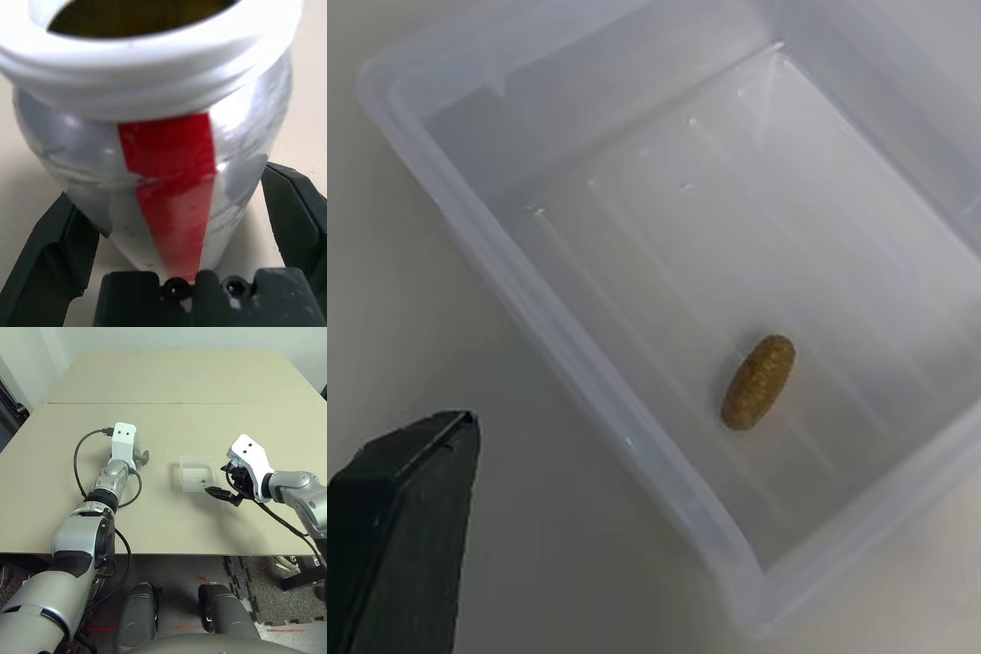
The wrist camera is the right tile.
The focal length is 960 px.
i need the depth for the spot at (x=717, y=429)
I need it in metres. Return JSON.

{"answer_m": 0.188}

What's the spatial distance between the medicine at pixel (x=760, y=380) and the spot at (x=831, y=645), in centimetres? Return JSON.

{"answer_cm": 5.0}

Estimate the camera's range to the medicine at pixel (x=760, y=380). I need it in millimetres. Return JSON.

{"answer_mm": 181}

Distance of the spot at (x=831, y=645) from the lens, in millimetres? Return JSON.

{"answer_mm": 167}

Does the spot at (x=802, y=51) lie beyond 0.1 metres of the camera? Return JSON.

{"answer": true}

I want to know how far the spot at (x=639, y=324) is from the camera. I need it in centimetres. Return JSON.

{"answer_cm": 19.6}

